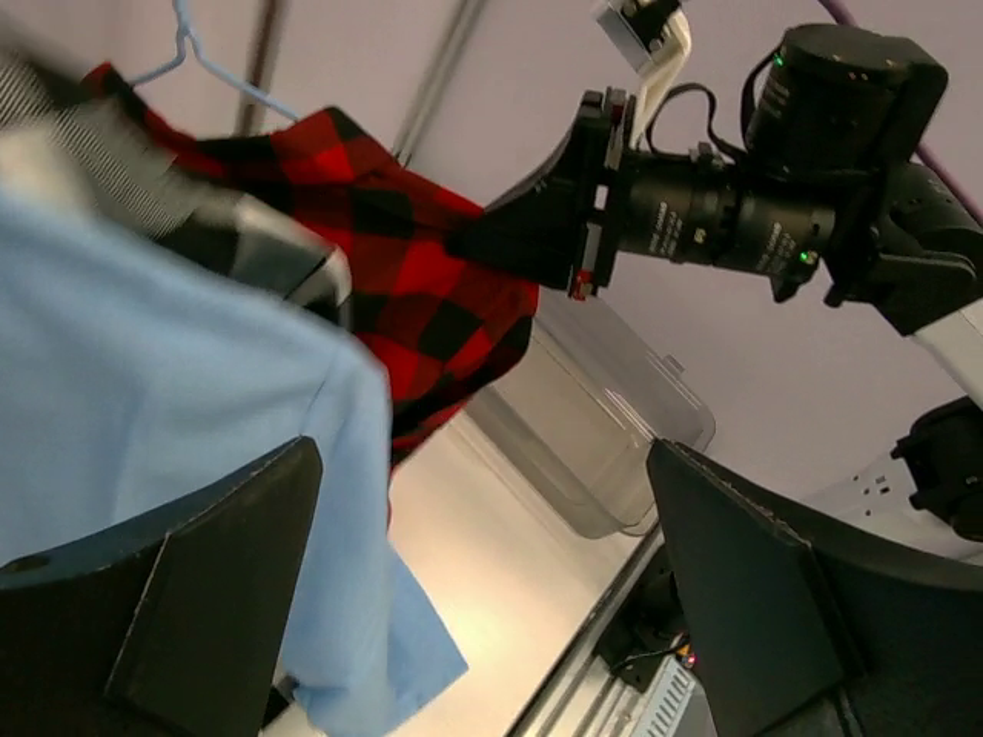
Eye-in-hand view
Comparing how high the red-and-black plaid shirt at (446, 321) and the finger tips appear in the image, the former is higher.
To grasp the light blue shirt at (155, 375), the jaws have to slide left.
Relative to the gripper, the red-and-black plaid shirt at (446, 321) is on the left.
